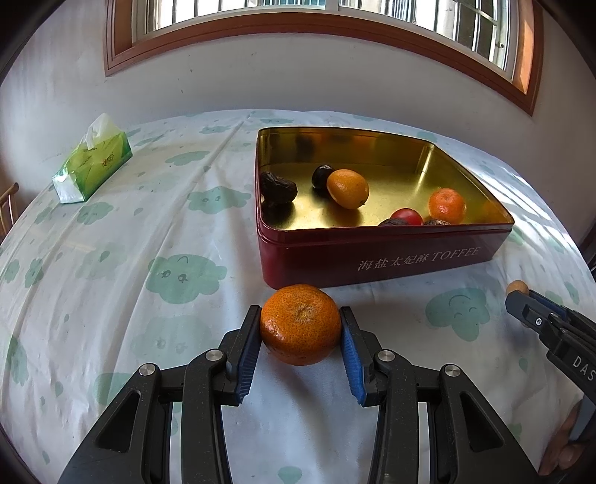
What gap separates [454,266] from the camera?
0.164 metres

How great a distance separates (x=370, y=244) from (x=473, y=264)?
132 mm

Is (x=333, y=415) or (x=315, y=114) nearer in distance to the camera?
(x=333, y=415)

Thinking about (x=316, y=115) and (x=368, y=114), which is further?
(x=368, y=114)

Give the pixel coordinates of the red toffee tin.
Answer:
(380, 257)

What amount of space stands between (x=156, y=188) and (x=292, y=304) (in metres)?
0.230

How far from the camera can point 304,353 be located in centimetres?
9.4

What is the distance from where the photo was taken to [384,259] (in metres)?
0.139

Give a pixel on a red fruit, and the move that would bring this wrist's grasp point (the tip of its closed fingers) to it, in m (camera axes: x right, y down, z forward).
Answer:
[407, 216], offset (0.085, -0.063, 0.036)

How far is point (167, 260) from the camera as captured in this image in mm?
158

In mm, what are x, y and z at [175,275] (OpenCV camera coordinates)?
(-91, 17, 150)

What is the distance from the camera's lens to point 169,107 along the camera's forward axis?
0.534m

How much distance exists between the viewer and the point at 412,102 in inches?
19.64

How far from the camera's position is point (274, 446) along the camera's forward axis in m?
0.083

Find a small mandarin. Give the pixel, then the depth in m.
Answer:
[447, 206], 0.184 m

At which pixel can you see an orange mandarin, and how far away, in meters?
[300, 330], 0.096 meters

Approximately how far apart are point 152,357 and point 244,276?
0.085 m

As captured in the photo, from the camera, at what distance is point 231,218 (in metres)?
0.194

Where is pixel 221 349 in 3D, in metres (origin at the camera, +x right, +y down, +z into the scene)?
(-0.030, 0.038, 0.080)

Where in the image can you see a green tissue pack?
(93, 164)

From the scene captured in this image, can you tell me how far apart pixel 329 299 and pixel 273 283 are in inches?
1.85
